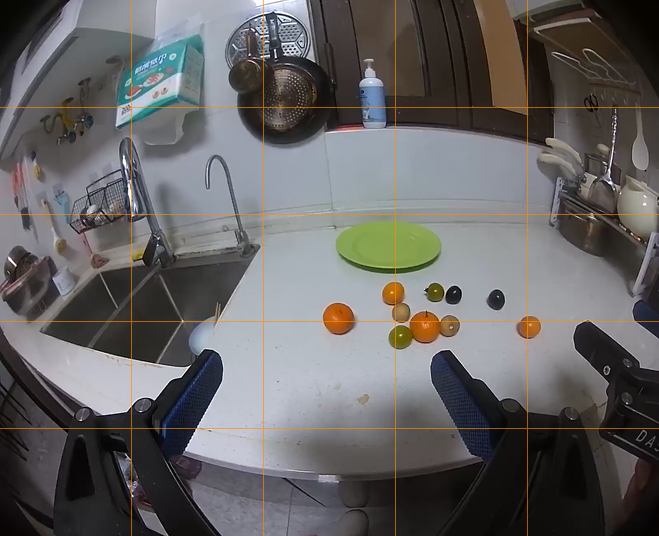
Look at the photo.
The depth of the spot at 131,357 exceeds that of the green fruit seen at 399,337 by 187 mm.
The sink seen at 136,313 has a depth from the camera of 527 mm.
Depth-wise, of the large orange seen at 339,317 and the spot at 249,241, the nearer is the large orange seen at 339,317.
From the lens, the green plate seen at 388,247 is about 514 mm away.
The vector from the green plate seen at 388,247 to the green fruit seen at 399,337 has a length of 265 mm.
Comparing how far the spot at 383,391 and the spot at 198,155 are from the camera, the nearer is the spot at 383,391.
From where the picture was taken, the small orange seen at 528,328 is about 259 mm away.
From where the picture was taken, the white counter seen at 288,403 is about 251 mm away.
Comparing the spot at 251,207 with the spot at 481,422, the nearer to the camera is the spot at 481,422.
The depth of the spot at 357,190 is 605 mm.
